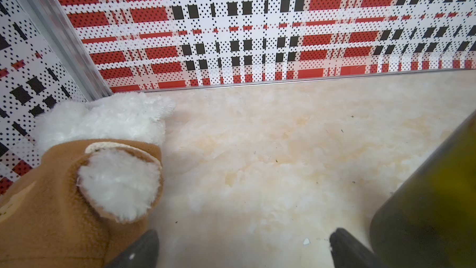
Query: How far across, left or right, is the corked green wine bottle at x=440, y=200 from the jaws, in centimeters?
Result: Right: 12.6 centimeters
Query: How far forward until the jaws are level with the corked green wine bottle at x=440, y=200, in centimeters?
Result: 2.3 centimeters
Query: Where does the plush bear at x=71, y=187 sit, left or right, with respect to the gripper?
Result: Left
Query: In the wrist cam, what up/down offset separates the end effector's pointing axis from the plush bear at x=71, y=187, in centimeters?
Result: Up: 0.7 centimeters
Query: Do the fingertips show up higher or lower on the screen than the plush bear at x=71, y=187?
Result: Lower
